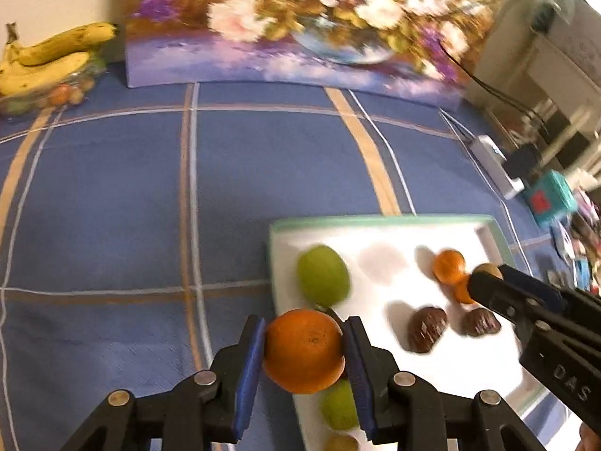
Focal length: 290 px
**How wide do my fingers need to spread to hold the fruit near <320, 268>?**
1.5 inches.

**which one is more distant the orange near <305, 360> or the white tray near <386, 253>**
The white tray.

